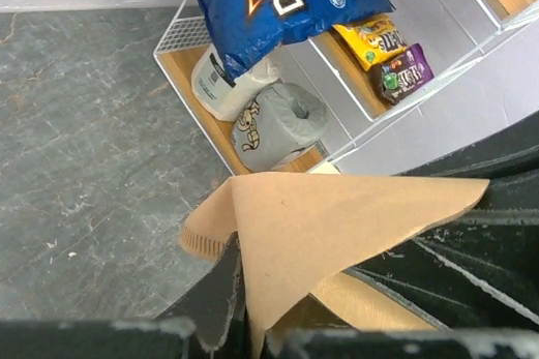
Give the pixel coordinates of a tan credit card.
I don't see a tan credit card.

Is there a filter in this image? Reply YES or NO.
YES.

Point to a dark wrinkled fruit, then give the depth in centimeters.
I can't answer that: there isn't a dark wrinkled fruit in the photo.

